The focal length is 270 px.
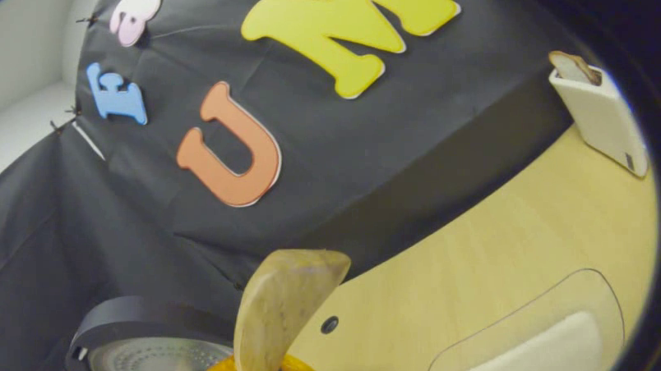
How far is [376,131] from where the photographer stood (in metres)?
0.535

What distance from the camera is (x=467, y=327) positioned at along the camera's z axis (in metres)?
0.325

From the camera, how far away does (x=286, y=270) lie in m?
0.083

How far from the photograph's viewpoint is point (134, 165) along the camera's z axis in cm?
80.2

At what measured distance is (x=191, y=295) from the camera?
86.2 centimetres

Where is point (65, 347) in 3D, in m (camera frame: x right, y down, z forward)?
(-0.809, 0.525, 0.368)

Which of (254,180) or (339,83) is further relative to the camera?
(254,180)

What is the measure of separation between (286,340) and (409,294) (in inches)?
18.71

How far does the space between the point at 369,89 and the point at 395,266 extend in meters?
0.435

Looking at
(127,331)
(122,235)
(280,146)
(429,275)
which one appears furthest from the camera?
(122,235)

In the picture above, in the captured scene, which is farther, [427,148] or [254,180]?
[254,180]

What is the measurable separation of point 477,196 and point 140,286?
1.145 metres

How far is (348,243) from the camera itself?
0.698 m

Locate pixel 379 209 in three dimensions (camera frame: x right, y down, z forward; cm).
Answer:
(11.5, 5.8, 62.4)

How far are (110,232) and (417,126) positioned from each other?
3.550 feet

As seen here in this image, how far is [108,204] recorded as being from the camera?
2.605ft

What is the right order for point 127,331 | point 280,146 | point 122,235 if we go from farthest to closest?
point 122,235, point 280,146, point 127,331

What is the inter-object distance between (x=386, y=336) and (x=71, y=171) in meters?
1.314

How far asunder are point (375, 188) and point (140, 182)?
0.802m

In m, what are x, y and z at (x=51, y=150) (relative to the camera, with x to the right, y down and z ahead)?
(-1.182, -0.311, 0.723)

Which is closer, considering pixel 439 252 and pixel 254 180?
pixel 439 252

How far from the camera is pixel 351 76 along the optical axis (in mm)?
492

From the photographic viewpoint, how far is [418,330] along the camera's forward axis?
388mm
